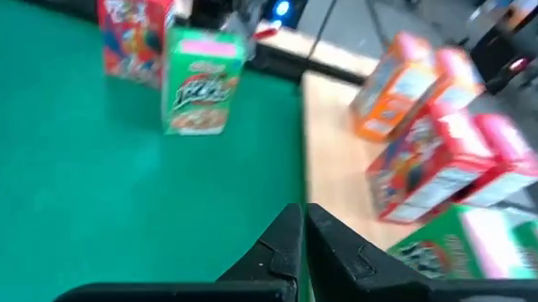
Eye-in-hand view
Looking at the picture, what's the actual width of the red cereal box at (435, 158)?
~0.086 meters
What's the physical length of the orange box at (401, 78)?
~0.138 meters
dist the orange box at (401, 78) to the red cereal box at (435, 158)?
~0.115 meters
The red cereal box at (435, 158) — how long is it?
~0.124 meters
